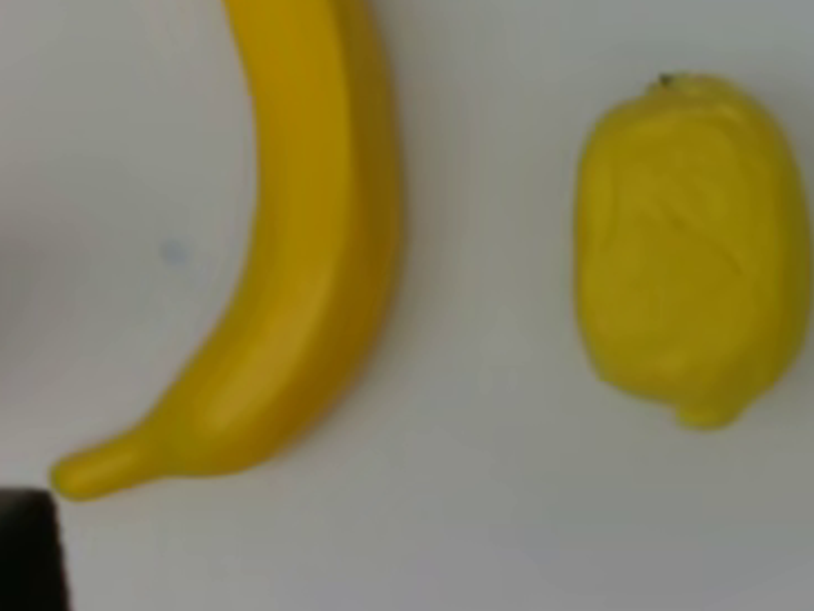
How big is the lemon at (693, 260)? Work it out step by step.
Physical span ≈ 8.7 cm
Edge pixels: (693, 74), (693, 427)
Span in pixels = 427 − 74 = 353 px
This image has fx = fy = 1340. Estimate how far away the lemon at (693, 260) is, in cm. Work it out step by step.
Depth = focal length × physical span ÷ span in pixels = 1340 × 8.7 ÷ 353 = 33.0 cm
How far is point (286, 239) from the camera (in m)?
0.339
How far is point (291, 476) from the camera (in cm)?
35.9
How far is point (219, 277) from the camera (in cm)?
37.3
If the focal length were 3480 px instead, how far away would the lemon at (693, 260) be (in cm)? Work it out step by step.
Depth = focal length × physical span ÷ span in pixels = 3480 × 8.7 ÷ 353 = 85.8 cm
